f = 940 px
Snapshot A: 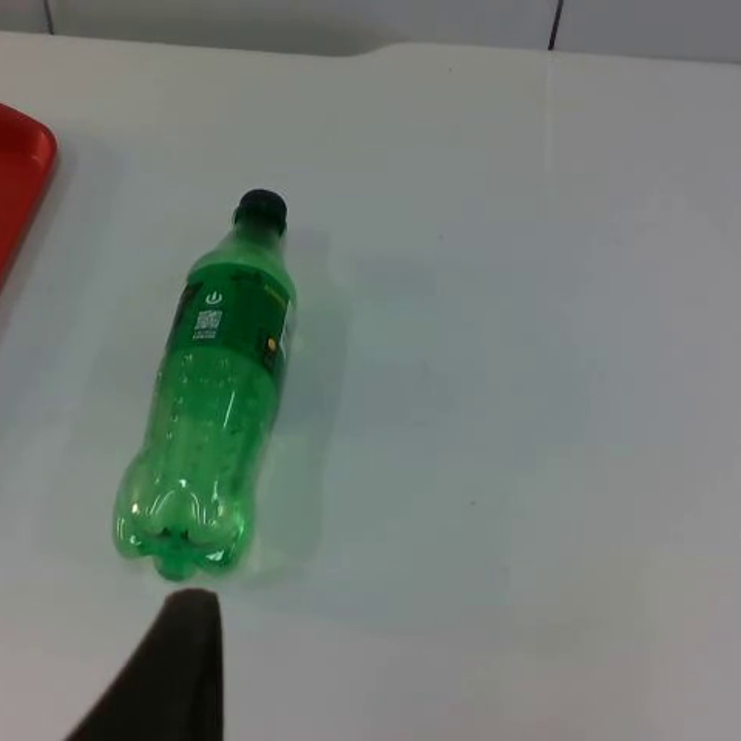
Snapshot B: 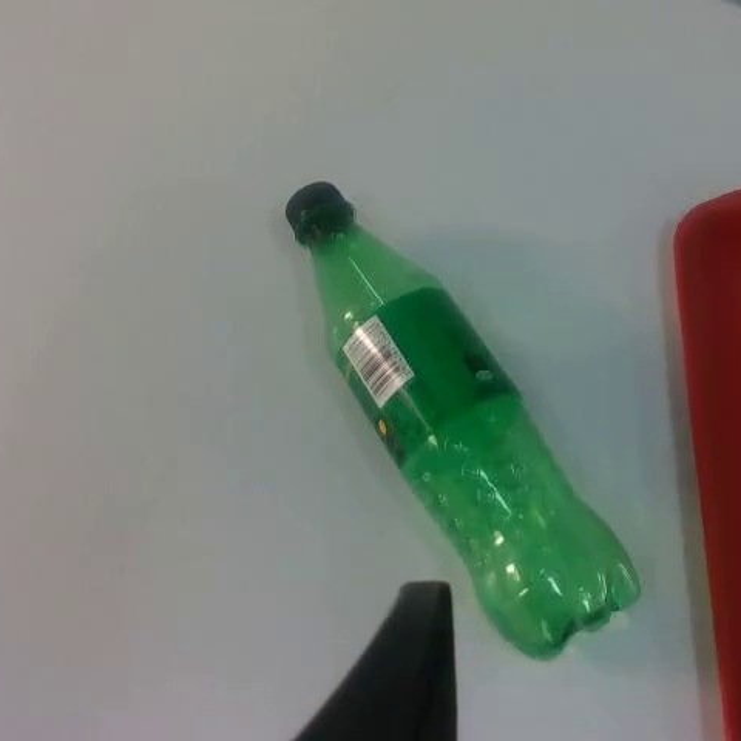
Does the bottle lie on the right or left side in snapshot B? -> right
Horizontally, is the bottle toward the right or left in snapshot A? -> left
